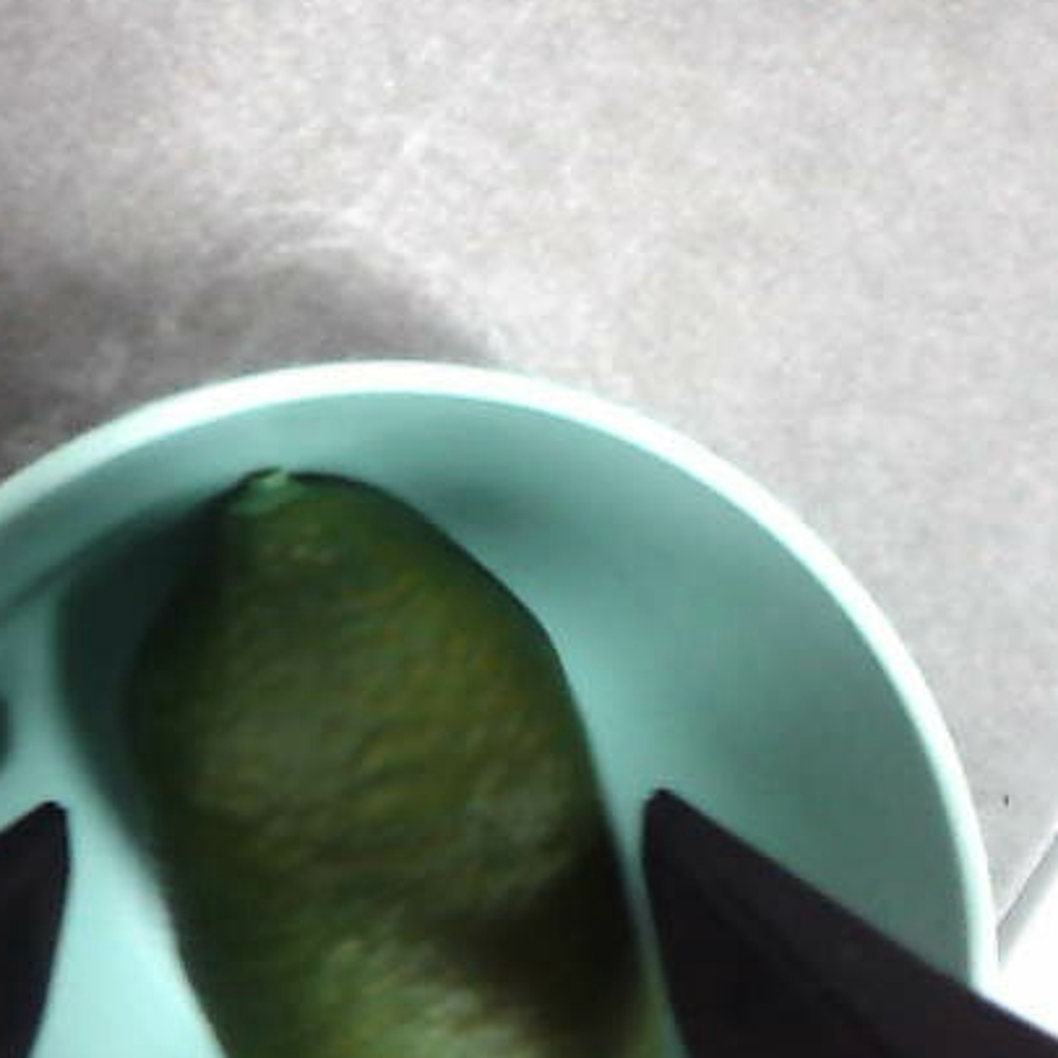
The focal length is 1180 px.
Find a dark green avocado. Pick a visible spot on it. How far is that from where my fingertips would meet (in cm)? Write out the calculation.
Where the fingertips would meet: pixel (370, 830), depth ~ 12.3 cm
Dark green avocado: pixel (381, 803), depth ~ 11.0 cm
Ahead = object depth - fingertip depth = 11.0 - 12.3 = -1.3 cm
Right of the fingertips ~ 0.1 cm
Down from the fingertips ~ -0.6 cm
Distance = sqrt(ahead**2 + right**2 + down**2) = sqrt((-1.3)**2 + 0.1**2 + (-0.6)**2) = 1.4 cm
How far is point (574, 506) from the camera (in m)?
0.13
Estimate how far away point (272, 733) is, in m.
0.11
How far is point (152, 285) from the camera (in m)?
0.16
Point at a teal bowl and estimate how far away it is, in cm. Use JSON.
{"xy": [772, 624], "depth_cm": 12.7}
